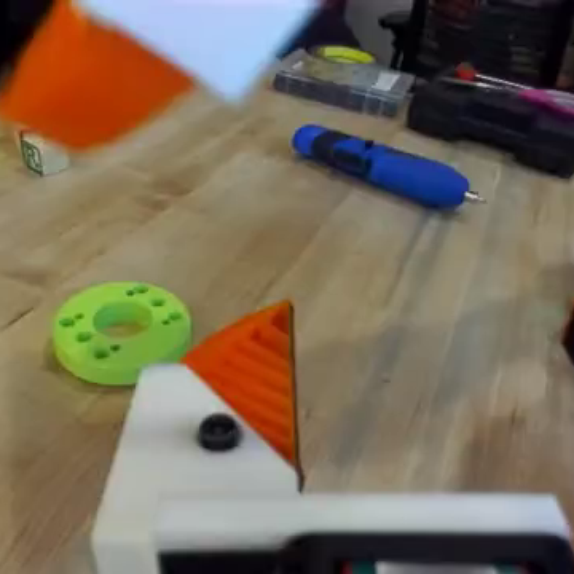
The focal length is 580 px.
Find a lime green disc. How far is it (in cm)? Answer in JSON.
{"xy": [121, 324], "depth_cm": 40.5}
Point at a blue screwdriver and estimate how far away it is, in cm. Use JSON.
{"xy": [416, 177], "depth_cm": 60.5}
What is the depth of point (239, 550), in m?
0.103
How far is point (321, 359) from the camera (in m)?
0.412
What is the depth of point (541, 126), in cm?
72.0
